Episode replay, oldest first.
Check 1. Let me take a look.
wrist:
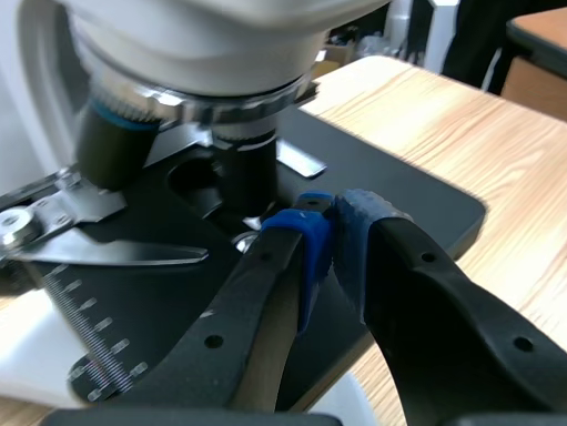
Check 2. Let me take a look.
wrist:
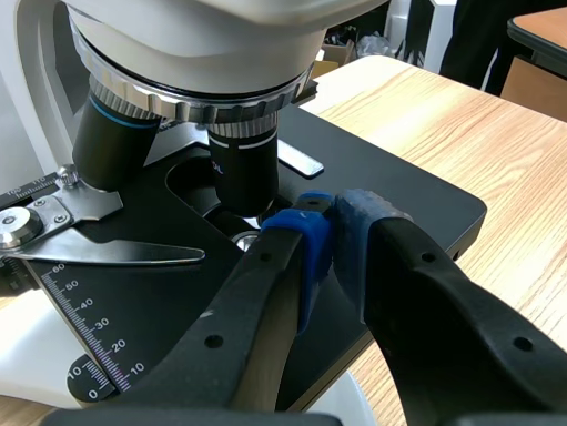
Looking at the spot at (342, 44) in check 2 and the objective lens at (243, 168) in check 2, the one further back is the spot at (342, 44) in check 2.
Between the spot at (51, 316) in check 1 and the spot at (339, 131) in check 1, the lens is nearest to the spot at (339, 131) in check 1.
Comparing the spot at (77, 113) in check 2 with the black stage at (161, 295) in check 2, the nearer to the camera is the black stage at (161, 295) in check 2.
